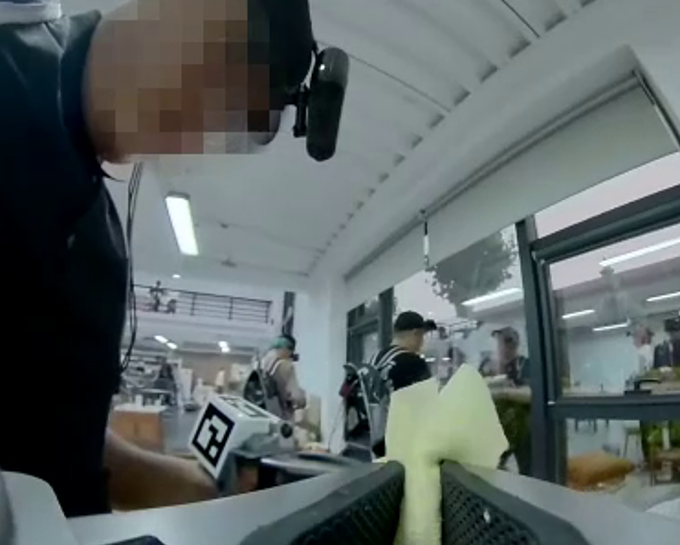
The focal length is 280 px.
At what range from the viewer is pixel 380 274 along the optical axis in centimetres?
269.2

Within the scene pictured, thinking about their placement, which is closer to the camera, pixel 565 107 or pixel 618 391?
pixel 618 391

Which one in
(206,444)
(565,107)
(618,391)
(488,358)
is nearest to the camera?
(206,444)

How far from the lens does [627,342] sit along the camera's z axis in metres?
0.694

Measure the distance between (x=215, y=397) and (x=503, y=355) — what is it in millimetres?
1542

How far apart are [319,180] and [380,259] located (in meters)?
0.921

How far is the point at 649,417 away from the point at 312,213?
2.870 m

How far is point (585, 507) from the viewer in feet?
0.116

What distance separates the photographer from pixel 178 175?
2340 millimetres

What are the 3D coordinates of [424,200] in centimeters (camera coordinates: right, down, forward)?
(57.4, -52.2, 191.3)

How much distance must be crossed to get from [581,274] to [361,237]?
6.093ft

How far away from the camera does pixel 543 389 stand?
97.1 cm

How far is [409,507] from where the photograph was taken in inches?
3.10

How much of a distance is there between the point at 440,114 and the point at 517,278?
1127 millimetres

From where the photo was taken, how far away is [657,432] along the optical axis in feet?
1.615

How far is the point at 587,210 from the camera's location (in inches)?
36.59

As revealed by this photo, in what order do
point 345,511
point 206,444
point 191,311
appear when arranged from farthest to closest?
point 191,311 > point 206,444 > point 345,511

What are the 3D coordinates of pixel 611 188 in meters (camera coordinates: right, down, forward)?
(1.103, -0.434, 0.826)

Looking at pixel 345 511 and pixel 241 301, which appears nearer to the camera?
pixel 345 511

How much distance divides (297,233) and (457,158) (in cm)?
199.5

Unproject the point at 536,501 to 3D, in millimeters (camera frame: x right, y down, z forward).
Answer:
(50, 61, 45)

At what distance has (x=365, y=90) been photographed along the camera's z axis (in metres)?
1.562
